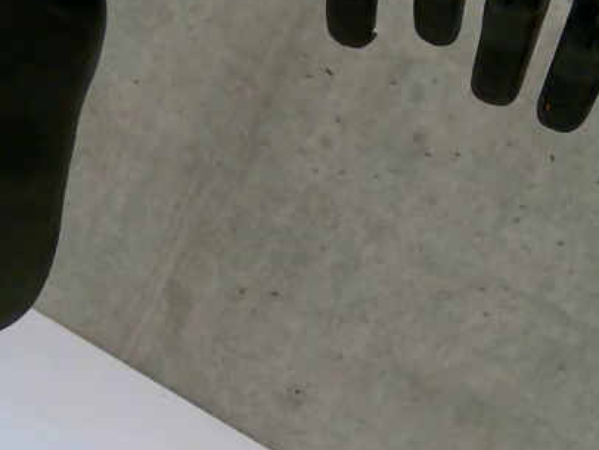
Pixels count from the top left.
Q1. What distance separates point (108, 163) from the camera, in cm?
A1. 73.1 centimetres

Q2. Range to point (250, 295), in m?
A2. 0.689 metres

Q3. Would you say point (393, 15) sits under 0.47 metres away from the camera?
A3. nope

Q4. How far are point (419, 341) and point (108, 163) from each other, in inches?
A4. 17.1 inches

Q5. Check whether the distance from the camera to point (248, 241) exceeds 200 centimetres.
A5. nope

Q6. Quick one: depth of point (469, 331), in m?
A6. 0.632 metres

